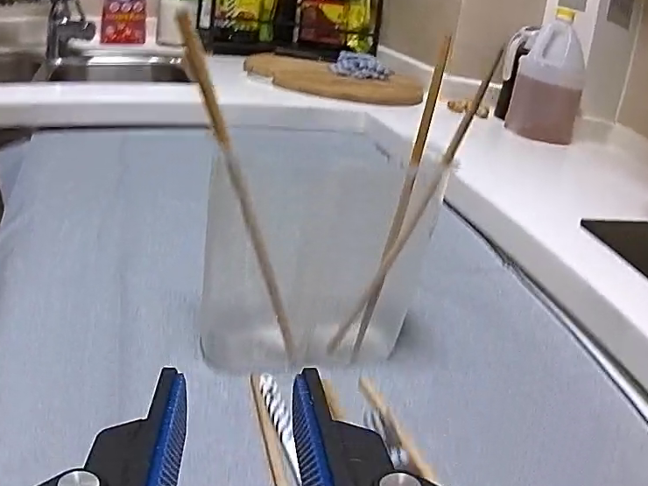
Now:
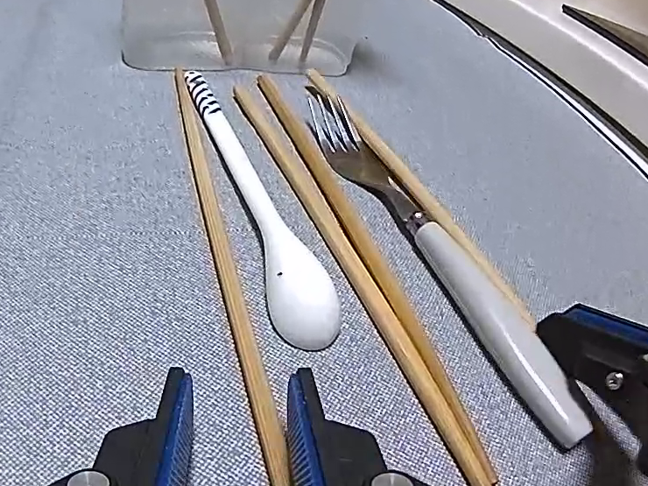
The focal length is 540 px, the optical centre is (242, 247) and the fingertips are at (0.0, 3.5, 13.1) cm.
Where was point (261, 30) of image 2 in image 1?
[319, 306]
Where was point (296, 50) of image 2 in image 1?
[350, 343]
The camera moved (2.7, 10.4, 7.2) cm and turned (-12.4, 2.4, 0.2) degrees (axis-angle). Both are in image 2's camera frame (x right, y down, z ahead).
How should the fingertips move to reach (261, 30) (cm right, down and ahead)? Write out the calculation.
Same point in image 1: (319, 306)
Lens distortion: too large to triangulate
Depth ≈ 29.7 cm
Right of the camera ≈ 1.1 cm
Down from the camera ≈ -12.7 cm
From the fingertips = (right, down, depth) − fingertips = (1.1, -12.7, 29.7) − (0.0, 3.5, 13.1) = (1.1, -16.2, 16.6) cm
Would the fingertips close on that exact spot? no
